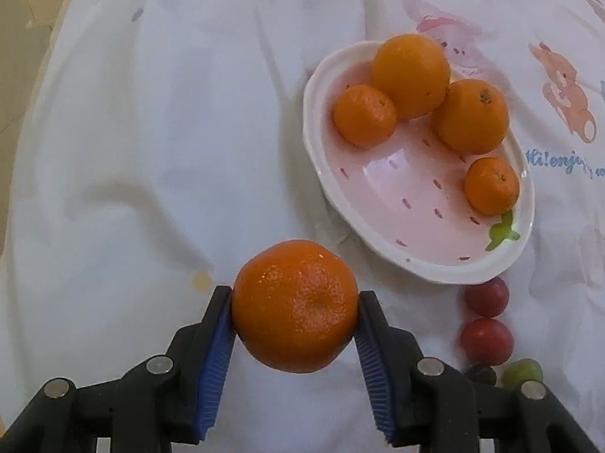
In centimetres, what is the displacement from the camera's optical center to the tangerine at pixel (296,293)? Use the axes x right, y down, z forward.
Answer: (0.1, 2.4, 10.0)
